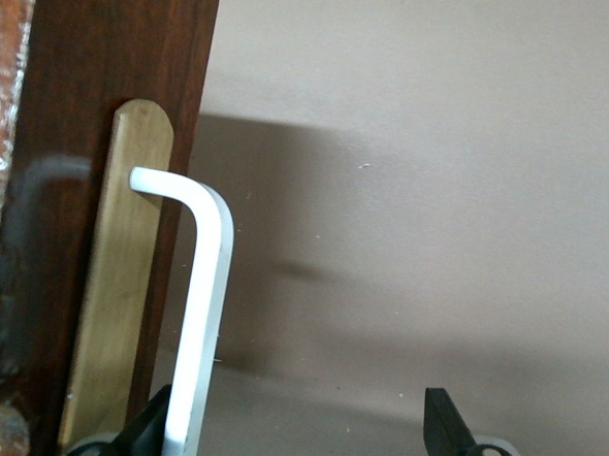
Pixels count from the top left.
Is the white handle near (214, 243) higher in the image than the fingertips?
yes

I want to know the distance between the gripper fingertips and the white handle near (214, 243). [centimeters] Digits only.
8.6

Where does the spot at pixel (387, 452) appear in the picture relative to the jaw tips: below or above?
below

